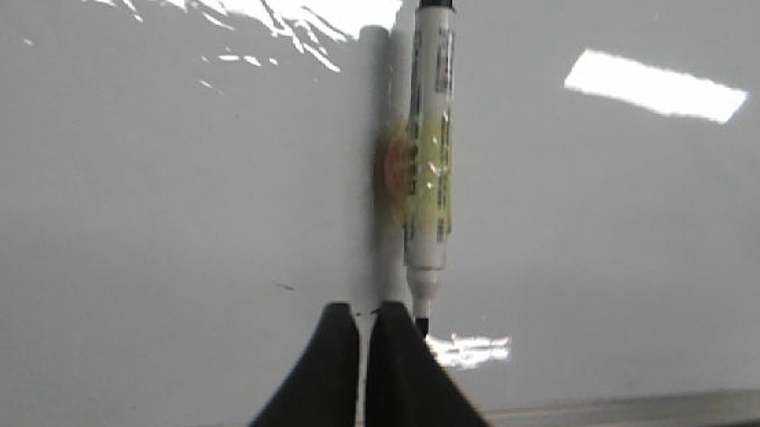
Check: the marker near (429, 128) lies to the left of the end effector?
nope
if the hand moves 0.18 metres straight ahead, does it still fall short of the marker near (429, 128)
nope
